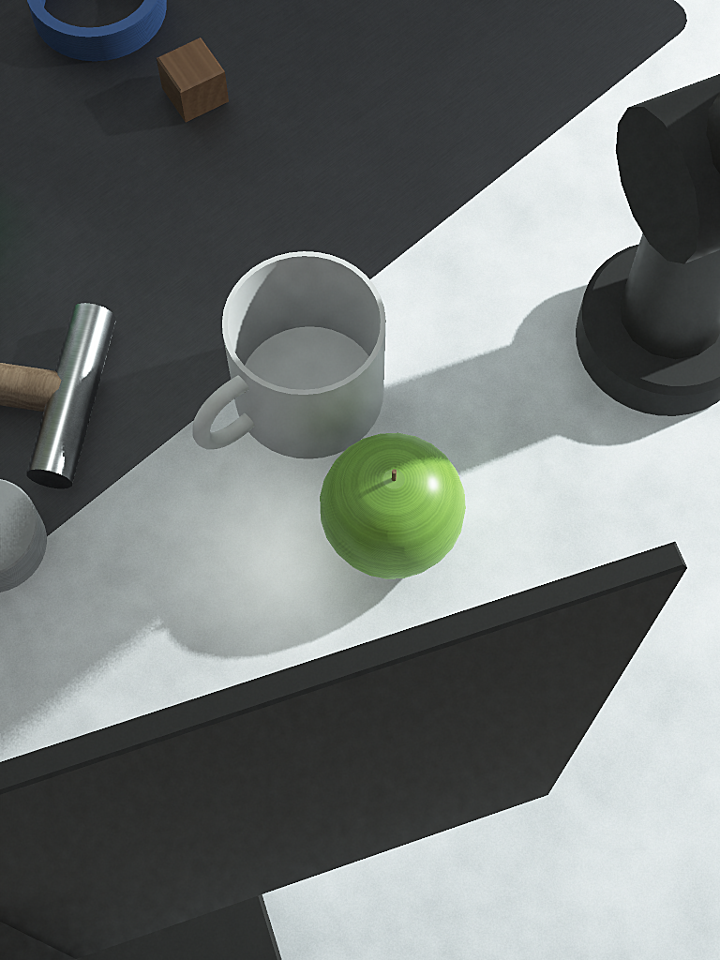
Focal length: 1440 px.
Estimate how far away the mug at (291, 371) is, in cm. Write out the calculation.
Actual span ~ 12.0 cm
Opposite edges: (283, 454), (303, 251)
Span in pixels = sqrt((303 - 283)**2 + (454 - 251)**2) = 204 px
Distance = focal length * actual span / span in pixels = 1440 * 12.0 / 204 = 84.7 cm
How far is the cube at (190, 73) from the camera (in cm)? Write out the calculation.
Actual span ~ 4.4 cm
Opposite edges: (177, 47), (208, 111)
Span in pixels = sqrt((208 - 177)**2 + (111 - 47)**2) = 71 px
Distance = focal length * actual span / span in pixels = 1440 * 4.4 / 71 = 89.2 cm
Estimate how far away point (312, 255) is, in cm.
80.3
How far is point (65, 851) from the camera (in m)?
0.438
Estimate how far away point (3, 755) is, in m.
0.776
